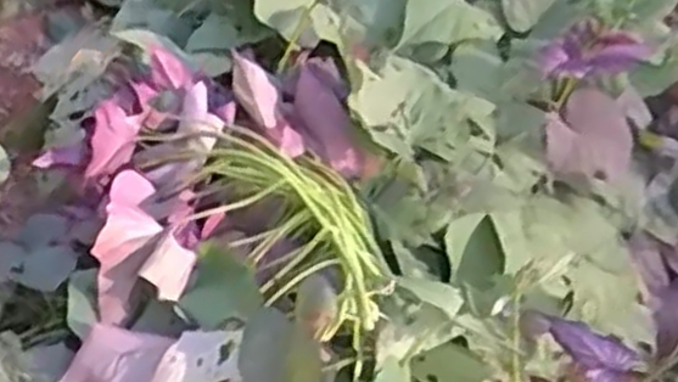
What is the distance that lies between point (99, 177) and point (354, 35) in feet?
1.14

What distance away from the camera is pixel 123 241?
2.505 feet

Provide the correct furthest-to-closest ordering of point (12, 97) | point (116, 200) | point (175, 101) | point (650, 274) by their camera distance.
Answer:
point (12, 97), point (650, 274), point (175, 101), point (116, 200)

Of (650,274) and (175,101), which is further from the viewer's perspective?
(650,274)

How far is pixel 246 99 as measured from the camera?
877 millimetres

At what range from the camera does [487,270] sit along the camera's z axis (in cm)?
85.1

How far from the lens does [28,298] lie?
972mm

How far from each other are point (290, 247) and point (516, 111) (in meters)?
0.30

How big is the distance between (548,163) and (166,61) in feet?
1.25

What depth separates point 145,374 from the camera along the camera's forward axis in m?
0.74

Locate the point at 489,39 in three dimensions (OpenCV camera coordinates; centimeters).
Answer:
(15.7, -15.9, 98.6)

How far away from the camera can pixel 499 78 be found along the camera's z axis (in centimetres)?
96.8

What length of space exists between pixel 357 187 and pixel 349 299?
0.650ft

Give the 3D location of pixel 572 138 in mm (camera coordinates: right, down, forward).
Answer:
(225, -51, 920)

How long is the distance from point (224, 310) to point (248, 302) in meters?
0.02

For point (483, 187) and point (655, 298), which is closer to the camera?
point (483, 187)

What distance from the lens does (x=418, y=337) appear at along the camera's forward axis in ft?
2.46

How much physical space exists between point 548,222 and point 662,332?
166mm

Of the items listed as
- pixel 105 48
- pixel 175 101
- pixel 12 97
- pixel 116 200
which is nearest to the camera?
pixel 116 200

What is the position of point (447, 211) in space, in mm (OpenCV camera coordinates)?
(97, 18, 851)

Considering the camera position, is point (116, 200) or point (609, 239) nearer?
point (116, 200)

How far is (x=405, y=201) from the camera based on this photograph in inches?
32.94

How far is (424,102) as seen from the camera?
0.93 m
